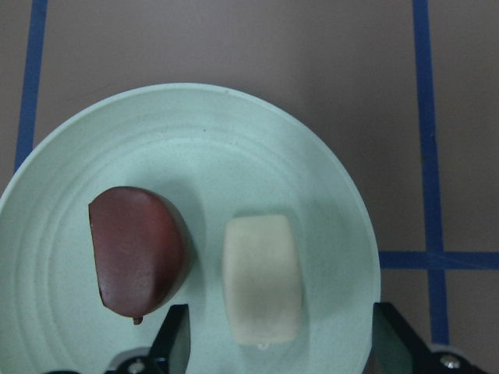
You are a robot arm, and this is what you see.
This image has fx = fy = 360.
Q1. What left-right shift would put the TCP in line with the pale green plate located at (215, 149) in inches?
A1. left 1.3in

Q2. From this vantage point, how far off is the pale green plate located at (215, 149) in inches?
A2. 8.2in

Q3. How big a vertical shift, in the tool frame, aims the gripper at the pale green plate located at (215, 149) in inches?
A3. up 2.9in

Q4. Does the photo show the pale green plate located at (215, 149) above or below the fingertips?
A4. above

